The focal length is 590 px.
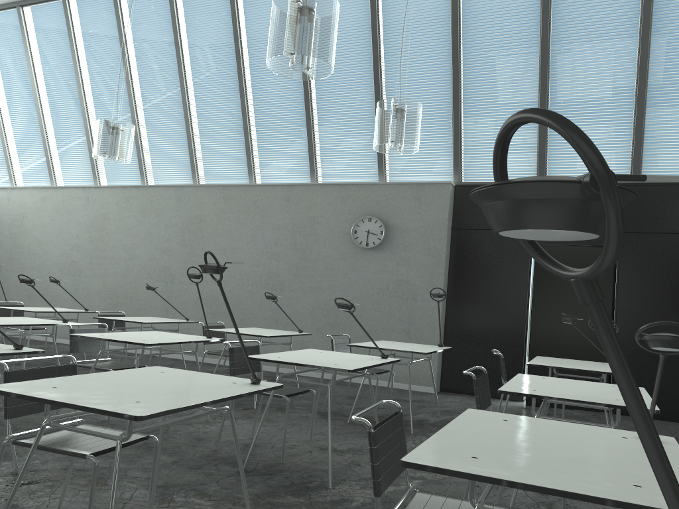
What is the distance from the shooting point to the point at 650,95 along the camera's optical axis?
630cm

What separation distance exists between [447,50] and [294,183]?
2587 mm

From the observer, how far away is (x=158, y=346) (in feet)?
15.3

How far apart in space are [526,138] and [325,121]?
256 cm

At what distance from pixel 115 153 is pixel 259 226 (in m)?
2.69

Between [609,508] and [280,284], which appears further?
[280,284]

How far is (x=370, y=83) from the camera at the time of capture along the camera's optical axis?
7482 mm

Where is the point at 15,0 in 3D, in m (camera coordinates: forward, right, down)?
(9.34, -5.14, -4.04)

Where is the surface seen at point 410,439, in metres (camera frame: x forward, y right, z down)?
(4.52, 0.54, 1.42)

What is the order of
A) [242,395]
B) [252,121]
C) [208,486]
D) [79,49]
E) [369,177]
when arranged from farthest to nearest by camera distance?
[79,49] > [252,121] > [369,177] > [208,486] > [242,395]

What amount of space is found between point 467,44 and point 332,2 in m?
4.28

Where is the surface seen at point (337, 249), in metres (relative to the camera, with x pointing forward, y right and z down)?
(7.59, -0.03, -0.06)

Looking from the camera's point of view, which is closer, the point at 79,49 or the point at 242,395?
the point at 242,395

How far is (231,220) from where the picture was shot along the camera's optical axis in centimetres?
829

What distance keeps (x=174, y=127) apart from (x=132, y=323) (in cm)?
300

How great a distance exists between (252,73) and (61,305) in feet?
15.7

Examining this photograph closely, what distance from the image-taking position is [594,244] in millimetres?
6594

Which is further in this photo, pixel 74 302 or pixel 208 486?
pixel 74 302

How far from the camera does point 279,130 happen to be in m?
8.11

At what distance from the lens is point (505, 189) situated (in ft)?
1.35

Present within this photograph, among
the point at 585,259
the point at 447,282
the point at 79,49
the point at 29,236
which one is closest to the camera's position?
the point at 585,259

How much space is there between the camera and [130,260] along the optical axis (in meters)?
8.92

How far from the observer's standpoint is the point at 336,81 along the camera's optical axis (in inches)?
301
